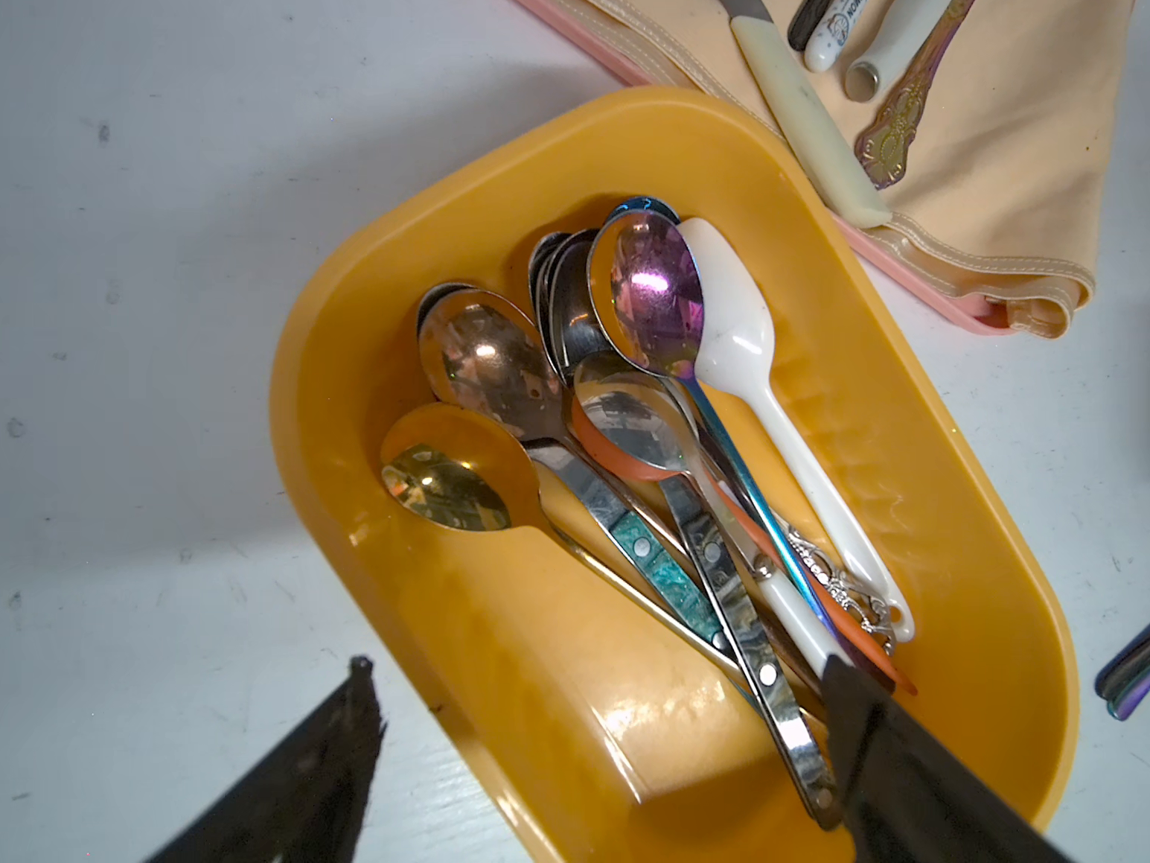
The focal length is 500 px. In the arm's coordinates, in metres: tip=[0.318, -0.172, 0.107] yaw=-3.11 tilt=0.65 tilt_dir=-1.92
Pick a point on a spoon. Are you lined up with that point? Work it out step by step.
Spoon: at (736, 346)
Where the gripper would land if it went straight down: (532, 587)
Gap right in the image ≈ 0.072 m
Gap up in the image ≈ 0.083 m
Image right, in the arm's axes = (cos(yaw), sin(yaw)) = (cos(-3.11), sin(-3.11)) = (-1.000, -0.032)
Image up, in the arm's axes = (-sin(yaw), cos(yaw)) = (0.032, -1.000)
Move = gap right * image right + gap up * image up = 0.072 * (-1.000, -0.032) + 0.083 * (0.032, -1.000) = (-0.069, -0.085) m
Goal = tip + move = (0.318, -0.172) + (-0.069, -0.085) = (0.249, -0.257) m
Length of the move = sqrt((-0.069)^2 + (-0.085)^2) = 0.109 m
Lined up (within 0.02 m)? 0.109 >= 0.02, so no
